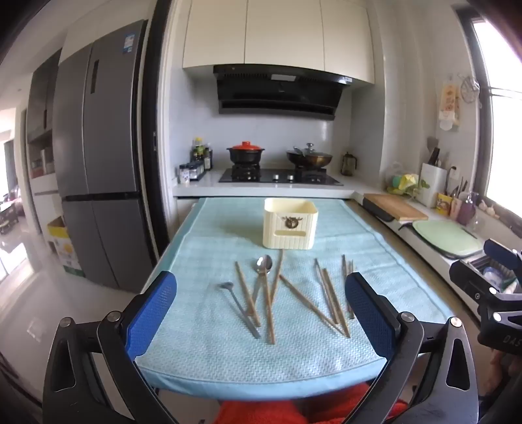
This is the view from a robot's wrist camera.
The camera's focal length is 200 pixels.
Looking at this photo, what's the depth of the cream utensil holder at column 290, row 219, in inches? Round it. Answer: About 23 inches.
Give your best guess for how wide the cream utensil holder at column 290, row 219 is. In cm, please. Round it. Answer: About 16 centimeters across.
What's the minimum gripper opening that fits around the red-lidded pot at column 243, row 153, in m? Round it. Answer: About 0.20 meters across.
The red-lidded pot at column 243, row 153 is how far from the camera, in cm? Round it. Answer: The red-lidded pot at column 243, row 153 sits about 120 centimeters away.
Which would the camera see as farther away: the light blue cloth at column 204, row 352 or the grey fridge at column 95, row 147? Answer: That's the grey fridge.
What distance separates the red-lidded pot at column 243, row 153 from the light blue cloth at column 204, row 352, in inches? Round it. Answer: Roughly 44 inches in a straight line.
